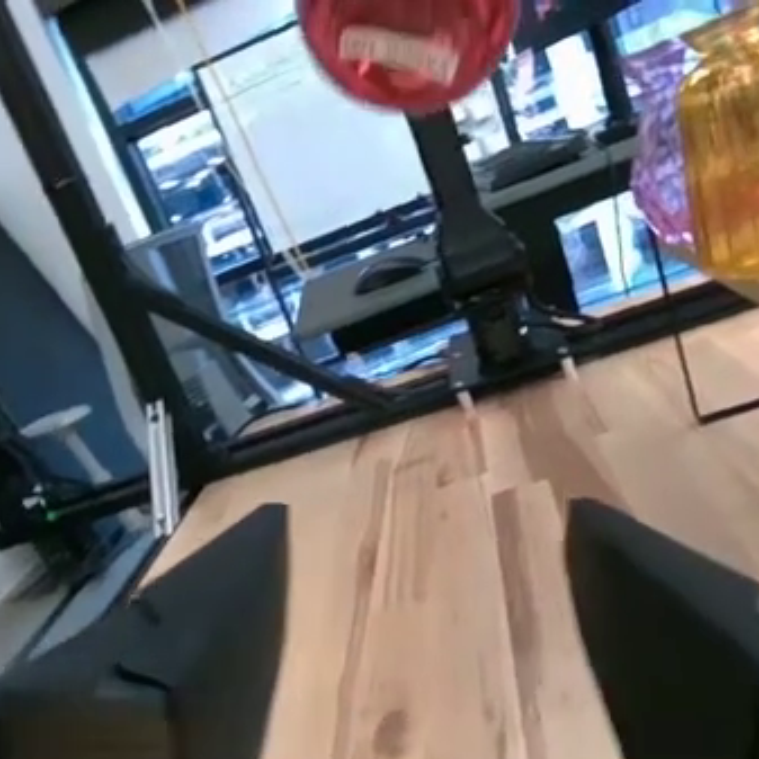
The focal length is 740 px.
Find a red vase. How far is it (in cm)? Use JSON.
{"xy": [408, 52], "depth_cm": 21.9}
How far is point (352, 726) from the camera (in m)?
0.378
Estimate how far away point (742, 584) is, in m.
0.077
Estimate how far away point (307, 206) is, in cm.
340.6
